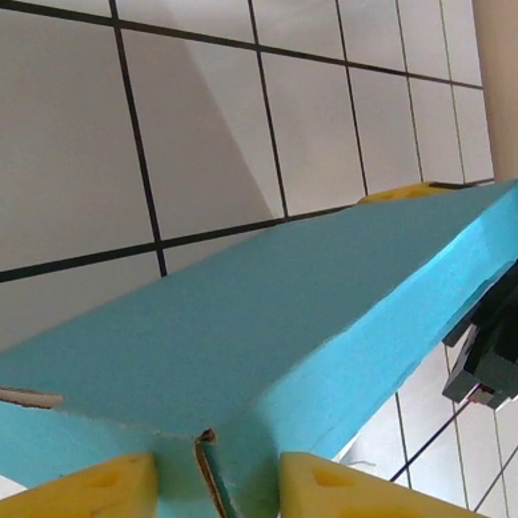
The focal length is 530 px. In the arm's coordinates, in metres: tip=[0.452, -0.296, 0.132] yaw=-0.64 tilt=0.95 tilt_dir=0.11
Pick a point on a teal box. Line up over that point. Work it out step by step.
Teal box: pixel (262, 352)
Spot straight below the gripper: (213, 477)
Offset right in the picture ≈ 0.018 m
Offset up in the picture ≈ 0.022 m
Picture right, in the arm's axes = (cos(yaw), sin(yaw)) = (cos(-0.64), sin(-0.64)) = (0.802, -0.597)
Picture up, in the arm's axes = (-sin(yaw), cos(yaw)) = (0.597, 0.802)
Move = offset right · picture right + offset up · picture up = 0.018 · (0.802, -0.597) + 0.022 · (0.597, 0.802) = (0.028, 0.007) m
Goal = tip + move = (0.452, -0.296) + (0.028, 0.007) = (0.480, -0.289) m
Distance to move = √(0.028² + 0.007²) = 0.029 m
Lined up already (within 0.02 m)? 0.029 ≥ 0.02, so no
